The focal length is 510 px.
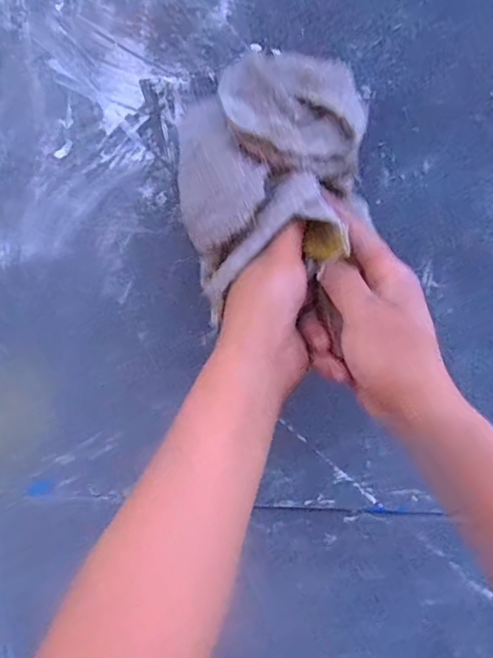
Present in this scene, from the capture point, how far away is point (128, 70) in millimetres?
377

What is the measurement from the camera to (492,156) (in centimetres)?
41.4

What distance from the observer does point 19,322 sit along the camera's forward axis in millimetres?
450

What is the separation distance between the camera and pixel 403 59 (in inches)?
15.01

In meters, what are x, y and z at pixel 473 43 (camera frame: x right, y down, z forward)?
(0.167, -0.210, 0.379)

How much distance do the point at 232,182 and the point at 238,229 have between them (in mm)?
28

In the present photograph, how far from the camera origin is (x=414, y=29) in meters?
0.373

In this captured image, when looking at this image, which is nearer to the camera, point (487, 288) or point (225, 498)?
point (225, 498)

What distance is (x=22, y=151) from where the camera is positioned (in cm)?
39.6

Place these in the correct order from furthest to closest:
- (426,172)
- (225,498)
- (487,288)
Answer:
(487,288) → (426,172) → (225,498)

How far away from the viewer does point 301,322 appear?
342 mm

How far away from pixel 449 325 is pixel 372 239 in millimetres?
212

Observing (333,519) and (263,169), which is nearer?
(263,169)

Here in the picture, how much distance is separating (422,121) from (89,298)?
30.8 cm

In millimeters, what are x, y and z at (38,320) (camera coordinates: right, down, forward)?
(-182, -8, 451)

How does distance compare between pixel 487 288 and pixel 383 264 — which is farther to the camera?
pixel 487 288

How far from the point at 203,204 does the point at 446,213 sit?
8.89 inches

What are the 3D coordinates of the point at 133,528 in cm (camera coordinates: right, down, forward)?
(-5.8, 10.3, 26.6)

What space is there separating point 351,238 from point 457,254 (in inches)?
7.14

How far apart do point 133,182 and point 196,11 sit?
0.130m

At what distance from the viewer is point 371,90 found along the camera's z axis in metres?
0.390

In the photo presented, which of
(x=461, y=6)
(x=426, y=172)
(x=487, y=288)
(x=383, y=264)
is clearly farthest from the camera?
(x=487, y=288)

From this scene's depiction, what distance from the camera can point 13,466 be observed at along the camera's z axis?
1.627 ft
